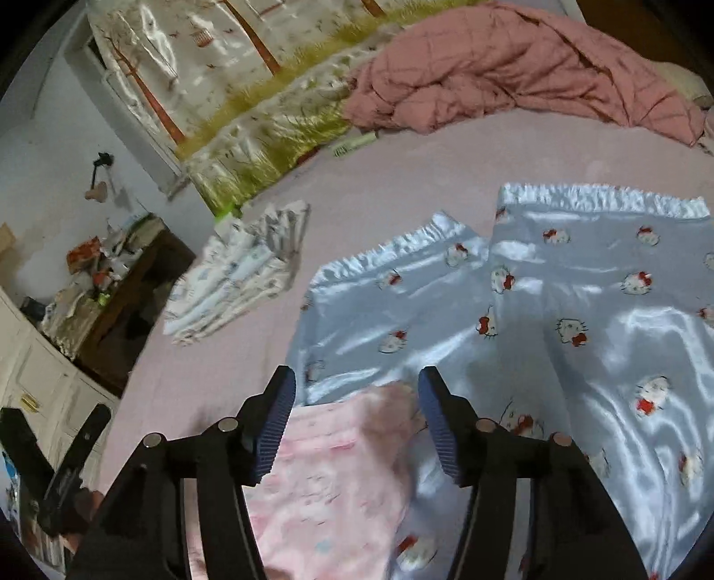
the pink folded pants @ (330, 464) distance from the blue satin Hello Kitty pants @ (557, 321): 20 cm.
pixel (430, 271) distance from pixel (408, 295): 3 cm.
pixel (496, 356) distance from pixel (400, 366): 8 cm.
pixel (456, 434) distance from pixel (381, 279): 25 cm.
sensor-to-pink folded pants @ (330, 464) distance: 17 cm.
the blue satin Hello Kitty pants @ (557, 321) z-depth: 16 cm.
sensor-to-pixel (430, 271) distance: 28 cm.
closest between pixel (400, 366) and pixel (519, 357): Pixel (519, 357).
